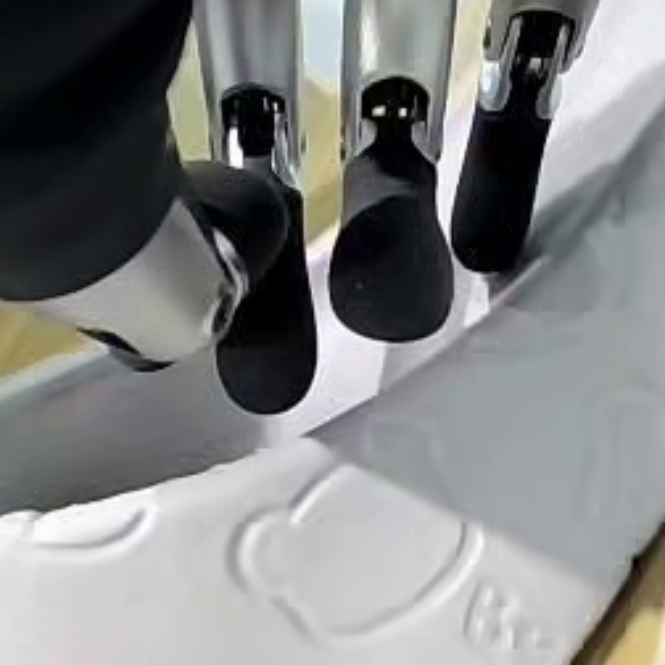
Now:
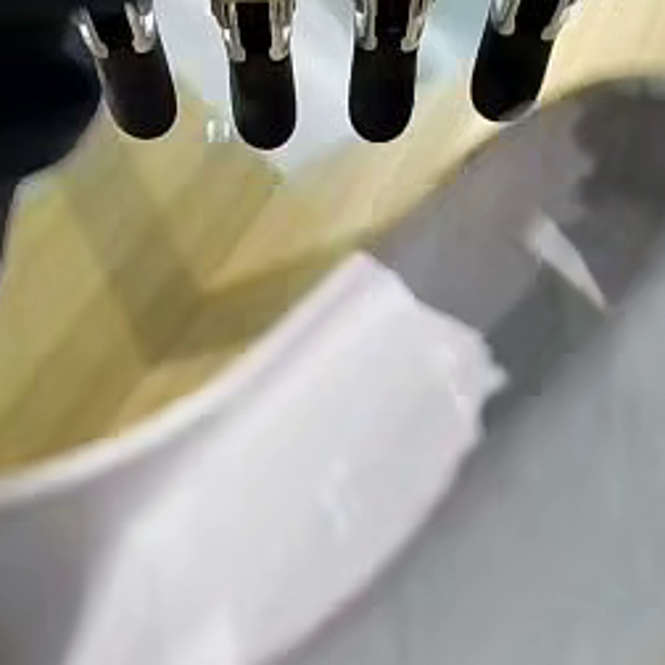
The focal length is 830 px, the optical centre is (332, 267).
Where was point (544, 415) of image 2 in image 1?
[655, 163]
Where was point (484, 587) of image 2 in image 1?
[626, 298]
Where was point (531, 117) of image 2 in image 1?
out of view
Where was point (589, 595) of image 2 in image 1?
out of view
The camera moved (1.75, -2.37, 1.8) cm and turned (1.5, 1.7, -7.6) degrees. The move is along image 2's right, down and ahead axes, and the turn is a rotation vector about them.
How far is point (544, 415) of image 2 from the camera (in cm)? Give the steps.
Same point in image 1: (655, 163)
Lens distortion: small
With the camera's turn undone = (655, 163) rotated by (-1.5, -1.7, 7.6) degrees = (636, 227)
Shift in y = 227 - 415 = -188 px
Pixels from centre = 227 - 267 = -40 px
Depth = (focal length × move down - pixels from centre × move ahead) / shift = (830 × (-2.37) - (-40) × 1.8) / (-188) = (-1967.1 - (-72)) / (-188) = -1895.1 / (-188) = 10.1 cm
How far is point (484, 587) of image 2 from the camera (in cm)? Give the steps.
Same point in image 1: (626, 298)
Lens distortion: small
With the camera's turn undone = (626, 298) rotated by (-1.5, -1.7, 7.6) degrees = (591, 356)
Shift in y = 356 - 587 = -231 px
Pixels from centre = 356 - 267 = 89 px
Depth = (focal length × move down - pixels from centre × move ahead) / shift = (830 × (-2.37) - 89 × 1.8) / (-231) = (-1967.1 - 160.2) / (-231) = -2127.3 / (-231) = 9.2 cm
